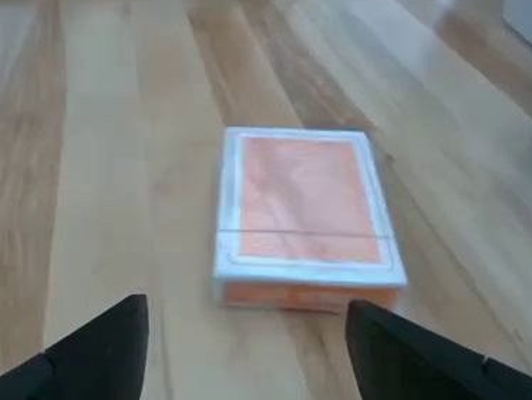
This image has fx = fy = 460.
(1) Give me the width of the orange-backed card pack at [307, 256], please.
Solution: 6.6 cm.
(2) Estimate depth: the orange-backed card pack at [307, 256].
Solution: 16.5 cm.
